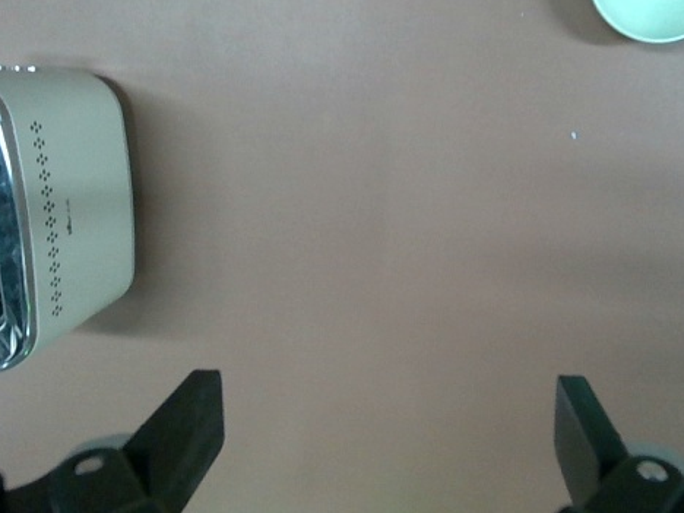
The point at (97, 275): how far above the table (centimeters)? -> 8.2 centimetres
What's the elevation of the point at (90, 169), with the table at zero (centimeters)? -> 8.2 centimetres
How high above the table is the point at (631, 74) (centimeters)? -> 0.0 centimetres
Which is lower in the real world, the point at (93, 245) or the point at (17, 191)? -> the point at (93, 245)
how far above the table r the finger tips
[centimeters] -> 44.0 centimetres
